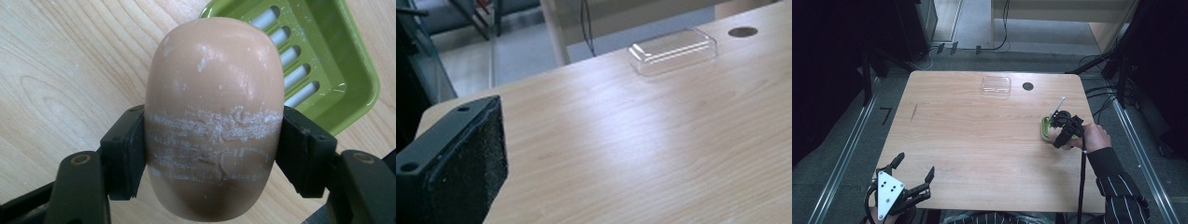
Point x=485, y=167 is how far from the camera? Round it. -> 4 inches
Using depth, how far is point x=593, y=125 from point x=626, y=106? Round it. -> 2 inches
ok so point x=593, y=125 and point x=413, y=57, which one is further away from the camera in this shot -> point x=413, y=57
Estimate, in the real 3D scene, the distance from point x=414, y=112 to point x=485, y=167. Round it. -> 57 inches
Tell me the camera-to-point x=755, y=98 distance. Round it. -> 17 inches
